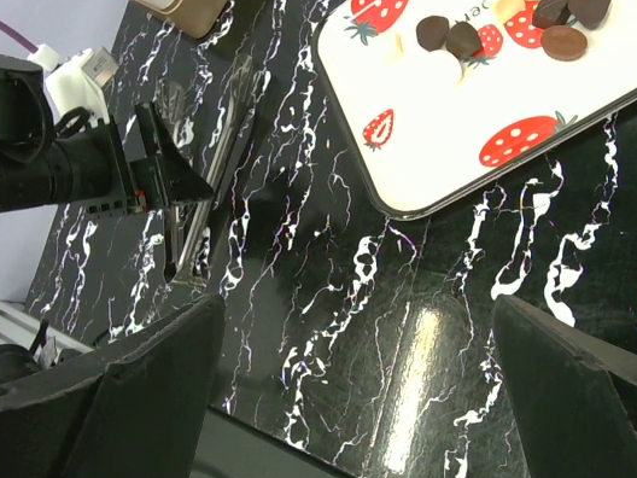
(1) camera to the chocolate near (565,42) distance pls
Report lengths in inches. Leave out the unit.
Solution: 14.8
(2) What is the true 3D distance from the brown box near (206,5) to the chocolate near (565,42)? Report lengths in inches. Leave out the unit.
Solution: 17.9
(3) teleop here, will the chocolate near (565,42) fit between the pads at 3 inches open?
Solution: yep
